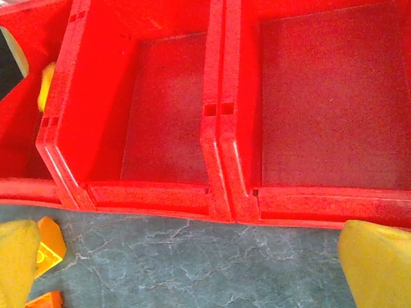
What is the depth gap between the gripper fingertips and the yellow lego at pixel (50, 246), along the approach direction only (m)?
0.107 m.
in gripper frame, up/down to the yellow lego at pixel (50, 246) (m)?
Down by 0.128 m.
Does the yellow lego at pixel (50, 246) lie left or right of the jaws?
Left.
